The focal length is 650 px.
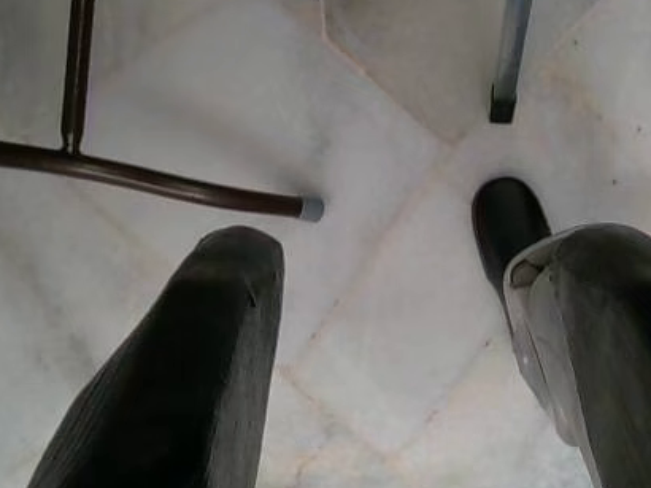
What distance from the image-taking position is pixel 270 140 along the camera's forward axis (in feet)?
2.141

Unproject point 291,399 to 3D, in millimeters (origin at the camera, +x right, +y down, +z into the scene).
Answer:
(-35, 161, 688)

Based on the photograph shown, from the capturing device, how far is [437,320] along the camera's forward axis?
649 millimetres

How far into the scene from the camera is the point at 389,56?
622 millimetres

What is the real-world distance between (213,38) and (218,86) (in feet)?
0.157

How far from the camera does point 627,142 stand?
0.596 metres

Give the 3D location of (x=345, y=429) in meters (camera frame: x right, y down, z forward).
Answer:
(0.021, 0.192, 0.682)

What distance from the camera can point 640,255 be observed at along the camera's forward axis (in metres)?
0.082

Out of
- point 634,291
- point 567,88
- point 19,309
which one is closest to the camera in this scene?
point 634,291

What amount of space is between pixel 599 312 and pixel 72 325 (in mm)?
716

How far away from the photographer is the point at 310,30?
24.87 inches

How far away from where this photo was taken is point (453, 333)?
0.648m

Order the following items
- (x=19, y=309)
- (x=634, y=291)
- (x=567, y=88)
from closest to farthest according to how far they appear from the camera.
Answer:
(x=634, y=291), (x=567, y=88), (x=19, y=309)

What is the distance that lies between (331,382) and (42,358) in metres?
0.320

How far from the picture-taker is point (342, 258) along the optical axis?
0.657 metres

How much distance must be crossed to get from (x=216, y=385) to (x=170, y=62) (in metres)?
0.641

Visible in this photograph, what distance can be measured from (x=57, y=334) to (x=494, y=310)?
466 mm

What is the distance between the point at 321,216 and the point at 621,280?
57.9 cm

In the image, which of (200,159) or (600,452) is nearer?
(600,452)

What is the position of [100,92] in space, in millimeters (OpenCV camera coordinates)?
(-231, -156, 674)

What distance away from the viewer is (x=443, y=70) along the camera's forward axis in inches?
24.19

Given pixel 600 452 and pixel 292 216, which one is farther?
pixel 292 216

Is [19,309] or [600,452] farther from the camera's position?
[19,309]
